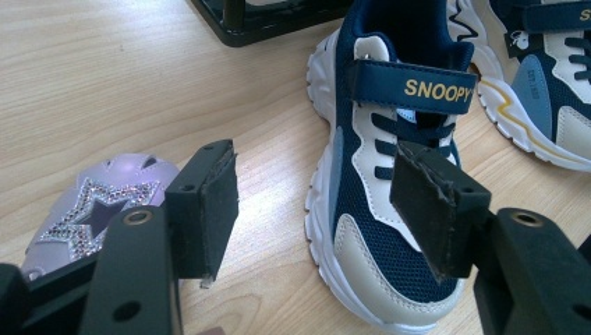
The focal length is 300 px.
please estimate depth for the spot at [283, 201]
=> 19.8 centimetres
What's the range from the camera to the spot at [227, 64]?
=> 24.5 centimetres
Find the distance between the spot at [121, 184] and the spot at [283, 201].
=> 9.5 centimetres
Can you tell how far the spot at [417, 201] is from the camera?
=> 9.3 centimetres
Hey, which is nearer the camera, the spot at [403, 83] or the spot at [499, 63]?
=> the spot at [403, 83]
